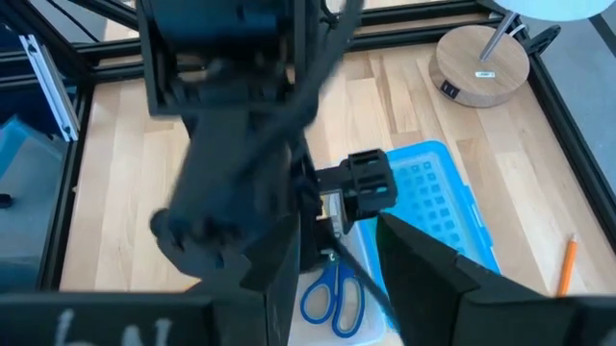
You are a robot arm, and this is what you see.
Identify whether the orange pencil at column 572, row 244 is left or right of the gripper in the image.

right

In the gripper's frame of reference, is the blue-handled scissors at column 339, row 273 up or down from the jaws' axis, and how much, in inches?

down 7.8 in

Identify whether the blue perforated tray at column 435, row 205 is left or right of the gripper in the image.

right

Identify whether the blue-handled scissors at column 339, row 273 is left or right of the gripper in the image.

right

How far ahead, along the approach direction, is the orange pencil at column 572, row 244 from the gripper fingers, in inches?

9.4 in

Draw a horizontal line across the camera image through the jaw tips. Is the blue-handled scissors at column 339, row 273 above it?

no

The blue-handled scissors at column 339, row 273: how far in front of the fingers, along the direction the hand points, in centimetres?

22.0 cm

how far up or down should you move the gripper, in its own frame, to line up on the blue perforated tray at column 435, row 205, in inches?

down 5.1 in

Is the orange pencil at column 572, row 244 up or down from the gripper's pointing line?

down

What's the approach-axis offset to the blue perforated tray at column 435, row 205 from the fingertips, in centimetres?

27.2 cm

